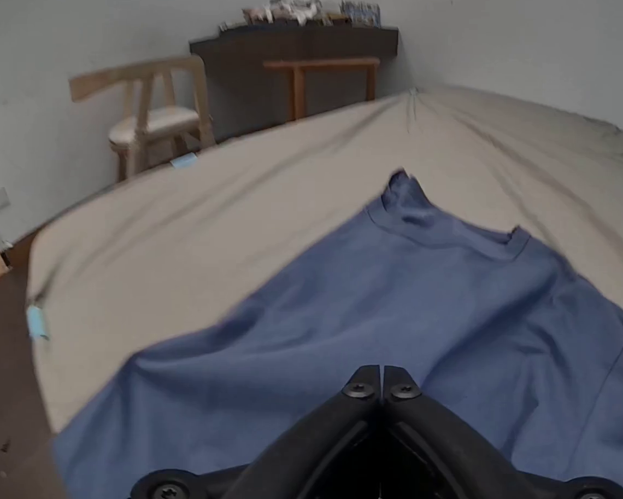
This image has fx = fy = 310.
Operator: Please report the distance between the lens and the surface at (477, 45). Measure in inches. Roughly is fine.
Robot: 38
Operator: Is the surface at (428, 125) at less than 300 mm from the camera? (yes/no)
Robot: no
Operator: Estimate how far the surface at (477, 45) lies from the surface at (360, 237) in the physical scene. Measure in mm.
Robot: 1230
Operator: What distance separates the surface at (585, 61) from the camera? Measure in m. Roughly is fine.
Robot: 0.68
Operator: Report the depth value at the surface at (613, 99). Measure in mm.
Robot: 667
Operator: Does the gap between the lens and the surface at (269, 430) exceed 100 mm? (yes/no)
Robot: yes
